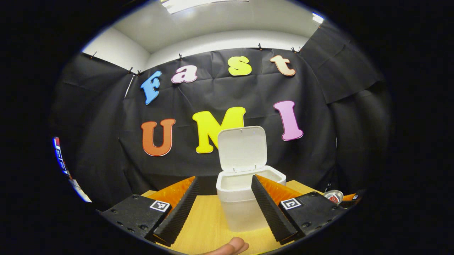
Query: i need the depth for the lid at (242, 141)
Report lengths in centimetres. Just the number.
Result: 41.3
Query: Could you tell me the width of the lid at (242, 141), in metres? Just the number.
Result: 0.182
